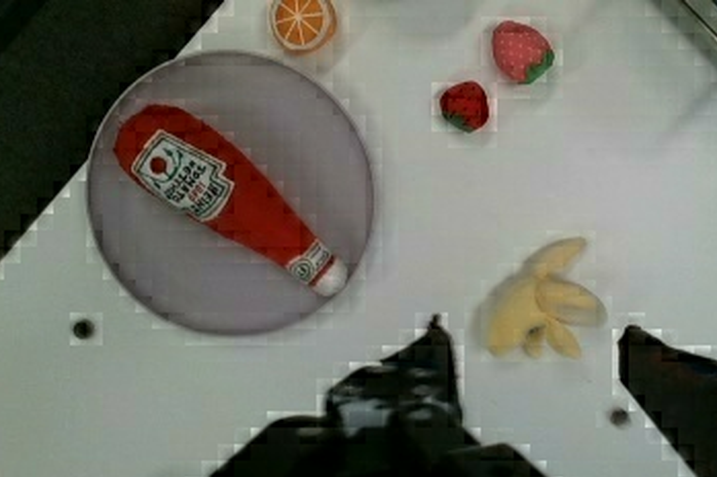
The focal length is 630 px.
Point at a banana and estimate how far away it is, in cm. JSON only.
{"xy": [537, 301], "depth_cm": 56.5}
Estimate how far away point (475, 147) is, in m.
0.565
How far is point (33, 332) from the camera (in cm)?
56.1
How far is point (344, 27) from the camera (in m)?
0.564
